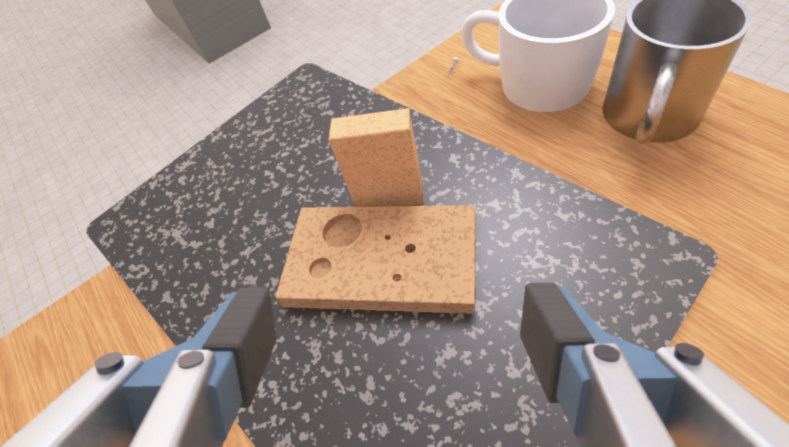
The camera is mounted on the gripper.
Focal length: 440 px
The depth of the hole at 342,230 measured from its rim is 0.8cm.
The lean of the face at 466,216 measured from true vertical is 90°.
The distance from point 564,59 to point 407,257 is 19.2cm.
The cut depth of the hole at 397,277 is 0.4cm.
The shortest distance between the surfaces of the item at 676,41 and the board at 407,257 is 12.0cm.
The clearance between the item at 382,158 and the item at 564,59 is 11.4cm.
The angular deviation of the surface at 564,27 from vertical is 4°.
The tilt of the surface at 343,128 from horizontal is 0°.
